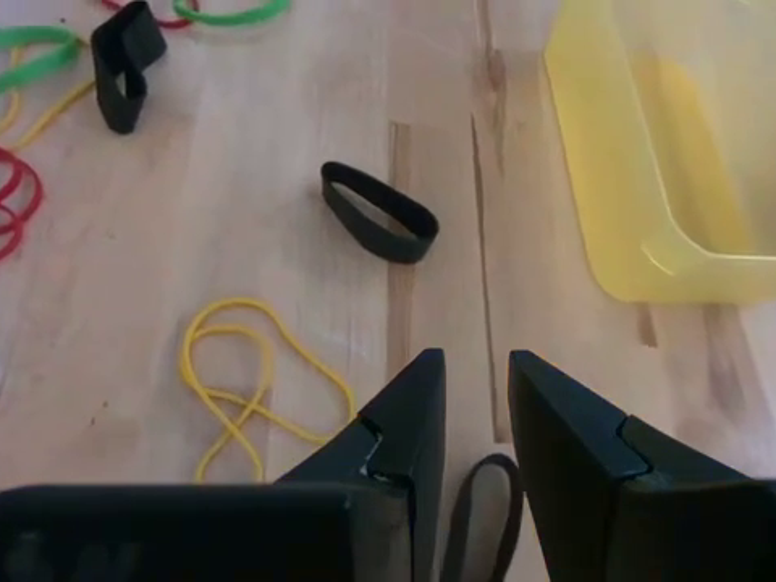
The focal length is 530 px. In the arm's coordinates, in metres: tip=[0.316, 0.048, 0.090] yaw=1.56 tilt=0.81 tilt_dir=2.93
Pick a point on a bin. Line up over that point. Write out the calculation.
Bin: at (733, 146)
Going straight down, the gripper lands at: (410, 448)
Error right in the image ≈ 0.184 m
Error up in the image ≈ 0.174 m
Image right, in the arm's axes = (cos(yaw), sin(yaw)) = (cos(1.56), sin(1.56)) = (0.011, 1.000)
Image up, in the arm's axes = (-sin(yaw), cos(yaw)) = (-1.000, 0.011)
Move = error right * image right + error up * image up = 0.184 * (0.011, 1.000) + 0.174 * (-1.000, 0.011) = (-0.172, 0.186) m
New position = tip + move = (0.316, 0.048) + (-0.172, 0.186) = (0.144, 0.234) m
Length of the move = sqrt((-0.172)^2 + 0.186^2) = 0.253 m
Lined up before moving (within 0.02 m)? 0.253 >= 0.02, so no
